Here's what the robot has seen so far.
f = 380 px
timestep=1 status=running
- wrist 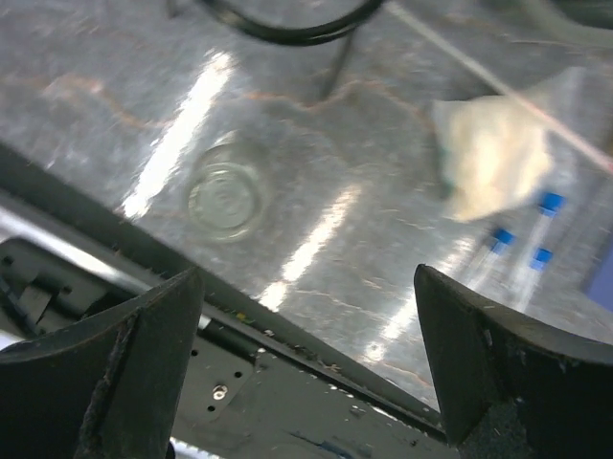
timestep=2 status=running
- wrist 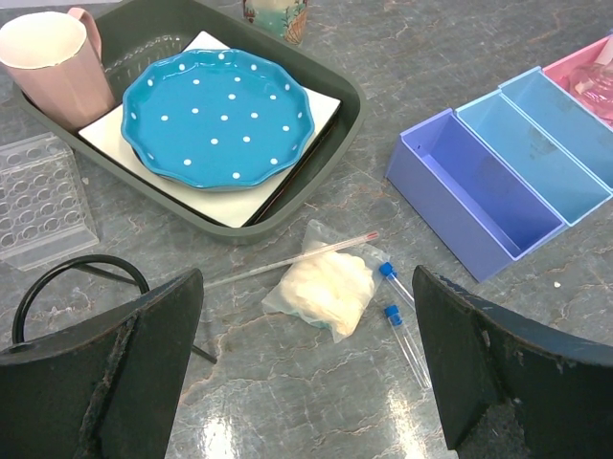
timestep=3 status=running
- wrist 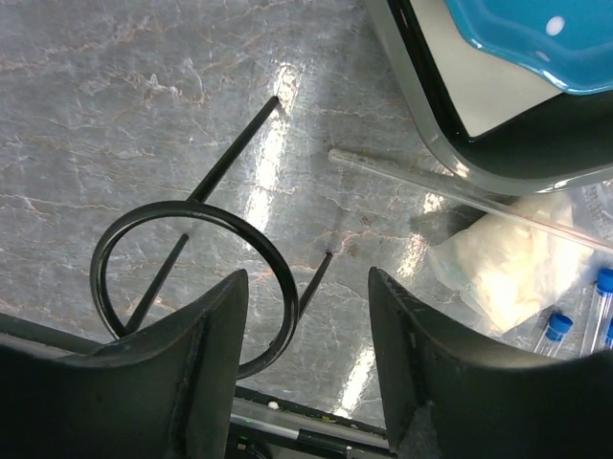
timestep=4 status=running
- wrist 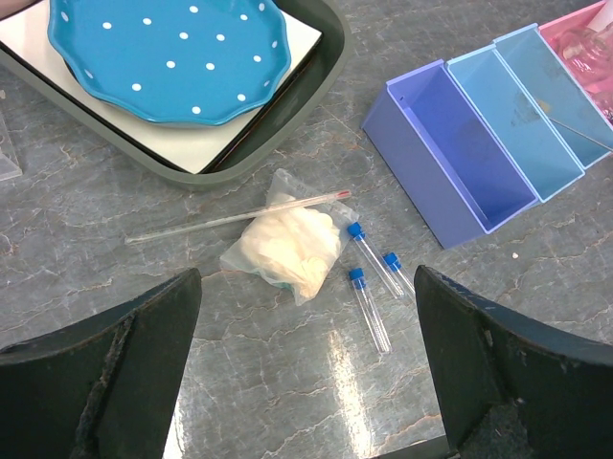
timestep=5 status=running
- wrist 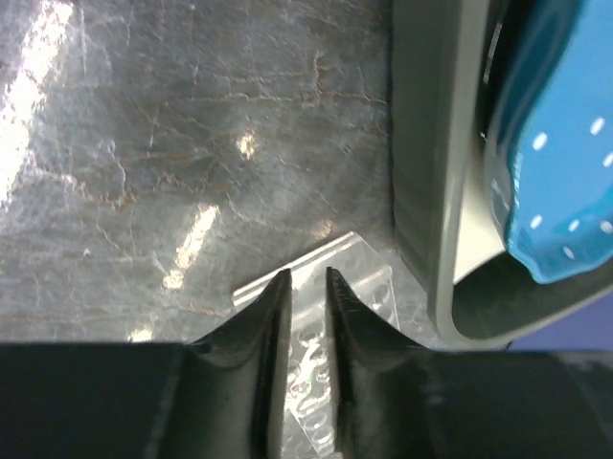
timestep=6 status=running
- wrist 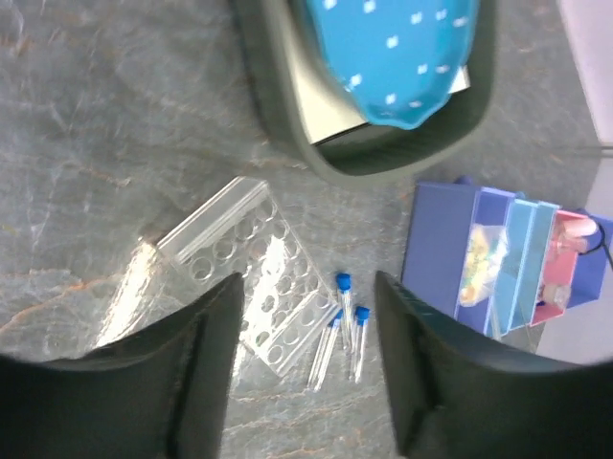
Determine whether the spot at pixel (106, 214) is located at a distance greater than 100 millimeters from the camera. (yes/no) yes
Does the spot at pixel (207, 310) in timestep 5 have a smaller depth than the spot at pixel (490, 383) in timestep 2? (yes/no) no
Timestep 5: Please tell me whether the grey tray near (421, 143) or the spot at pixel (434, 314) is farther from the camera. the spot at pixel (434, 314)
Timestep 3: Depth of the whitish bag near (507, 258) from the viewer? 230 millimeters
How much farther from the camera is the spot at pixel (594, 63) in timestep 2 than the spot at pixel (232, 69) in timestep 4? 158 millimeters
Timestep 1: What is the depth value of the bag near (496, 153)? 245 millimeters
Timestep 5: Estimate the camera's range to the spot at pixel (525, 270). 245 millimeters
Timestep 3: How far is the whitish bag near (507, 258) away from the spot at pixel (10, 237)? 359 millimeters
